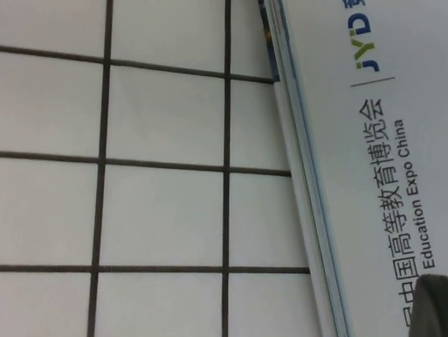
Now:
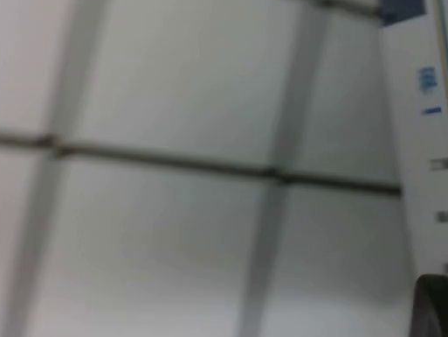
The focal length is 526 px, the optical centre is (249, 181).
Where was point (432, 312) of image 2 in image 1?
on the gripper
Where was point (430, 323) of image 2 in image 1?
on the gripper
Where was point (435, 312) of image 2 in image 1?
on the gripper
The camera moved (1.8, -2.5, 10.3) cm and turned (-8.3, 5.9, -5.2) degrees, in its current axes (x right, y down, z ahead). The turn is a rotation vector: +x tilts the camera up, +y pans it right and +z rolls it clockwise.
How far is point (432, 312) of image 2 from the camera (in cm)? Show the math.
In image 1: it moves with the camera, so can't triangulate
Estimated depth ≈ 9.6 cm
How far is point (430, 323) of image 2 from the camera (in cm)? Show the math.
In image 1: it moves with the camera, so can't triangulate
Estimated depth ≈ 9.8 cm
